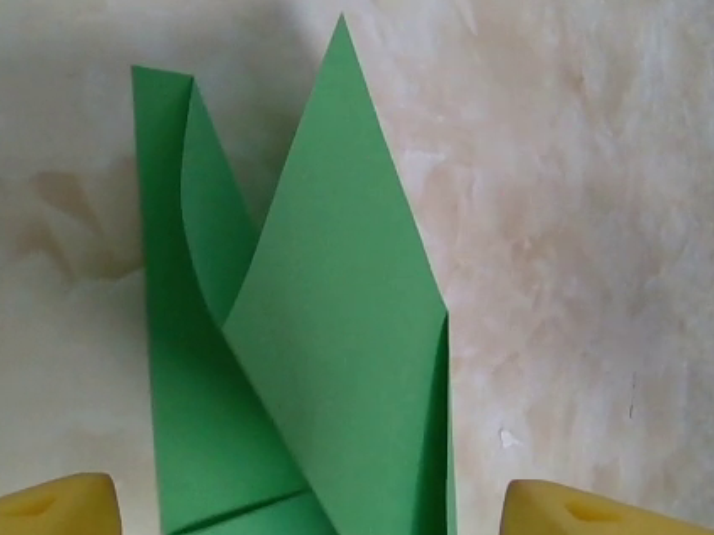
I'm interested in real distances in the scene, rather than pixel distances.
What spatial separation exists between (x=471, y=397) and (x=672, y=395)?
19.7 cm

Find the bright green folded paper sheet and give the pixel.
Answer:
(333, 365)

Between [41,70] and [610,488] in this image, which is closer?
[41,70]

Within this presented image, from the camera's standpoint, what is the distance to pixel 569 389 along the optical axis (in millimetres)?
275

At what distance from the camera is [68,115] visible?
0.399ft

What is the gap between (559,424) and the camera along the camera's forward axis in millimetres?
268

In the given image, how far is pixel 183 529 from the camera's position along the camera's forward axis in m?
0.138

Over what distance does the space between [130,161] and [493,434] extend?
0.158 metres

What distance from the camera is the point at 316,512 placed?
0.548 feet

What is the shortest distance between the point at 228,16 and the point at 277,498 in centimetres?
11.4

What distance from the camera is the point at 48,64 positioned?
0.390ft

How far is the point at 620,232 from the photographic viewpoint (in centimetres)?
31.9

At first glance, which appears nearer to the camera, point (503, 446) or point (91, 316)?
point (91, 316)

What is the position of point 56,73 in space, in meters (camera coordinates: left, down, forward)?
(0.056, -0.036, 0.120)

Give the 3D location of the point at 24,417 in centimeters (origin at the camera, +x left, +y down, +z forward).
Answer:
(5.9, 2.7, 11.4)

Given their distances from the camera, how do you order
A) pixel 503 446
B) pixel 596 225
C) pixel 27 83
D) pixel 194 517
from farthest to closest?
pixel 596 225, pixel 503 446, pixel 194 517, pixel 27 83

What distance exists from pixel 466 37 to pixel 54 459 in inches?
7.11

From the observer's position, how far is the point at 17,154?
114mm
